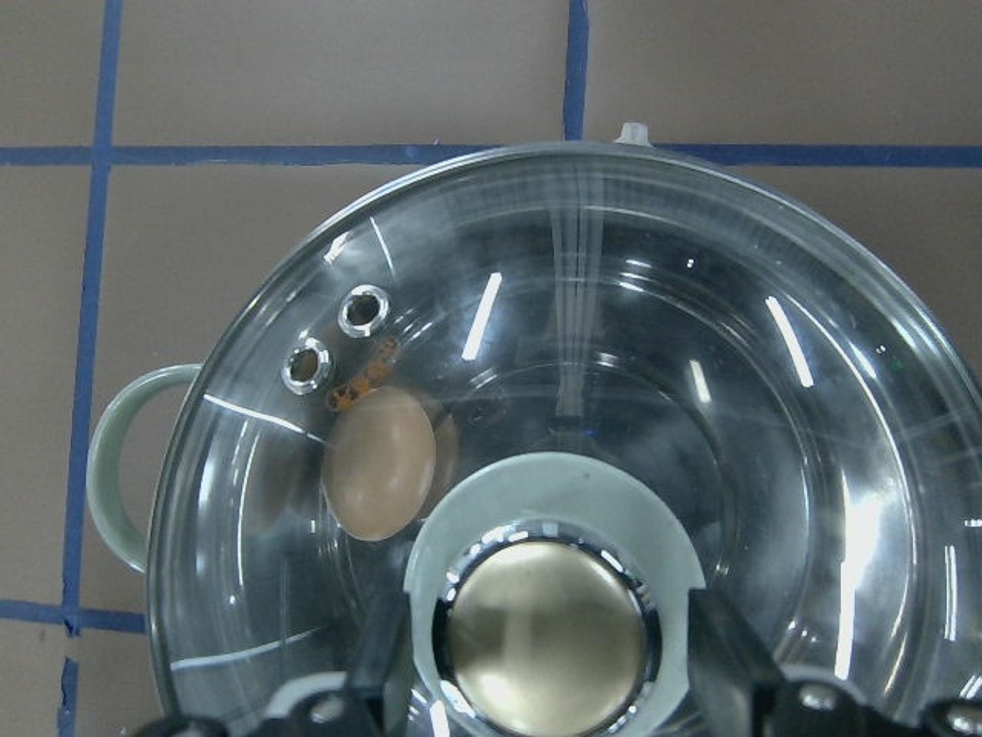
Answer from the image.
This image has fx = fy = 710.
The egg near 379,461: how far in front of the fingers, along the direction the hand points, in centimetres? roughly 10.7 cm
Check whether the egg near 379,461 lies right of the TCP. nope
